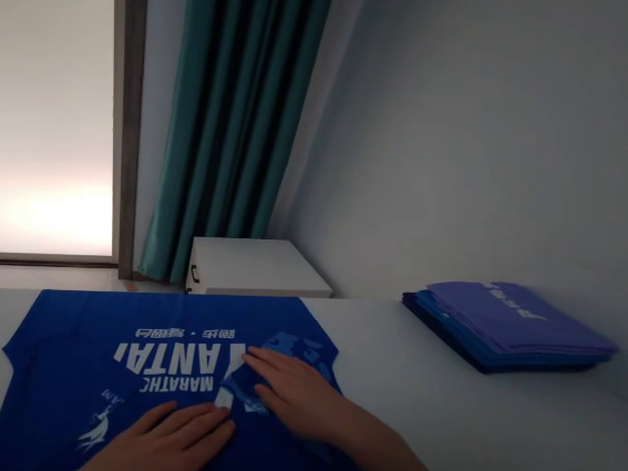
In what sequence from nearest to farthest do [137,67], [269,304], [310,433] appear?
[310,433]
[269,304]
[137,67]

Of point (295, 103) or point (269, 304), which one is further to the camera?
point (295, 103)

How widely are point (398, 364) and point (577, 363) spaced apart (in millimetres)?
230

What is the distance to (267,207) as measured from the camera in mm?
1452

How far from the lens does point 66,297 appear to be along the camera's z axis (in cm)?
47.1

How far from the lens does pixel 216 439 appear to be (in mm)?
345

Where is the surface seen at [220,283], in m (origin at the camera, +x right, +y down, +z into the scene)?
(-0.299, 0.216, 1.141)

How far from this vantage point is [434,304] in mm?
698

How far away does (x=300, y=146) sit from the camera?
1468 millimetres

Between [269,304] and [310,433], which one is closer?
[310,433]

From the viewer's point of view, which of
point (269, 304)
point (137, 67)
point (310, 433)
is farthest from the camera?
point (137, 67)

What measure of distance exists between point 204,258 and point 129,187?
0.525 metres

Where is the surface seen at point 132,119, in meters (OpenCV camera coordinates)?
(-0.629, -0.564, 1.106)

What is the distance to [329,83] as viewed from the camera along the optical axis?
1.315 m

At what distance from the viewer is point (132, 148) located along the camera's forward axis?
118.4 cm

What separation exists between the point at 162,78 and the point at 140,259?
102.2cm

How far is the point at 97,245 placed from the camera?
159.9 cm

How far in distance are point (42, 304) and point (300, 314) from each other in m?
0.416

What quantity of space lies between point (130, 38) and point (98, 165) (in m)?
0.677

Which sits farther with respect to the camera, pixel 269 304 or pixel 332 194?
pixel 332 194

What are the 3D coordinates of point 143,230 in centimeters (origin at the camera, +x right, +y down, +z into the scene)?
(-71.8, -2.1, 138.6)

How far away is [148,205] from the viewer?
51.83 inches

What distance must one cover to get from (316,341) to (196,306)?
191mm
